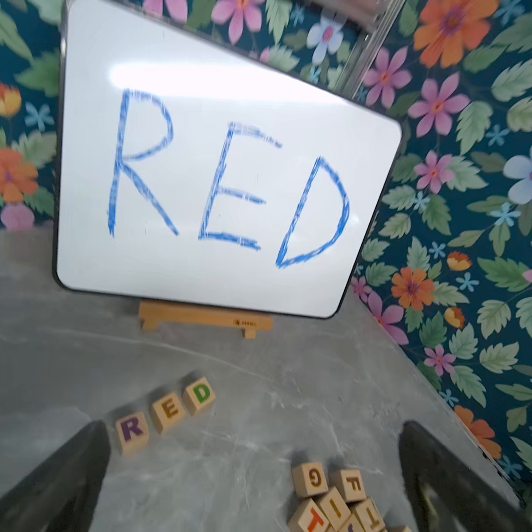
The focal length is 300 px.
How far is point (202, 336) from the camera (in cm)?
45.8
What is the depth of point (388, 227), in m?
0.633
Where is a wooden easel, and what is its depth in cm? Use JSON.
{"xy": [205, 319], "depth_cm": 42.0}
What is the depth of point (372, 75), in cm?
59.5
